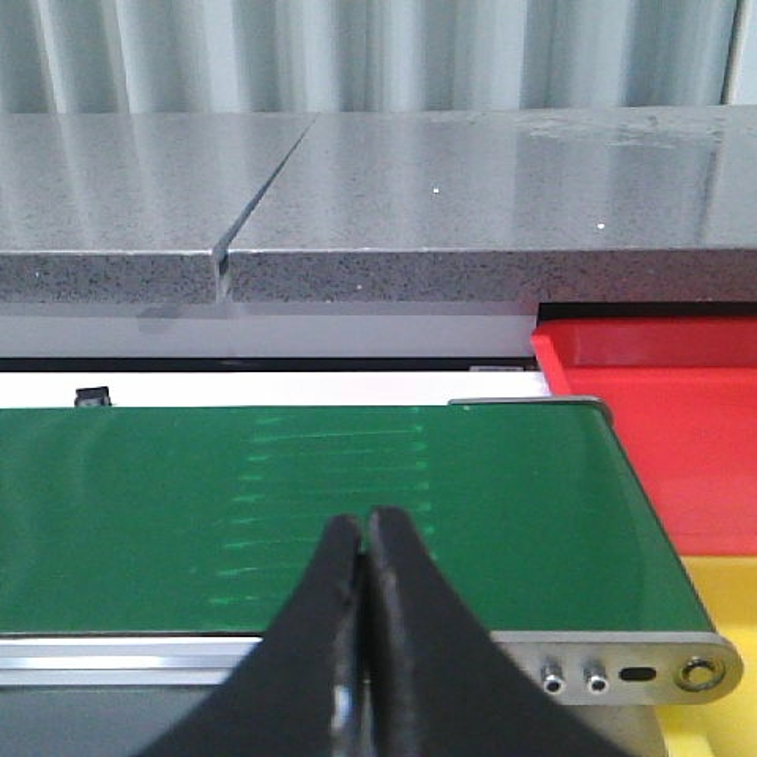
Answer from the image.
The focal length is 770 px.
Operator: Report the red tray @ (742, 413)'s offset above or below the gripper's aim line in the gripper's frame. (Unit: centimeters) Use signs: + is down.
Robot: 13.5
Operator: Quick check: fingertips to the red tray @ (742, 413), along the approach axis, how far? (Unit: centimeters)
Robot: 35.7
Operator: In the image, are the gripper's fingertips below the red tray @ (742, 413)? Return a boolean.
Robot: True
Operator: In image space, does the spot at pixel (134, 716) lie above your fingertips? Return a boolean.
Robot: False
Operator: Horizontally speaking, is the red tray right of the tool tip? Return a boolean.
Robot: True
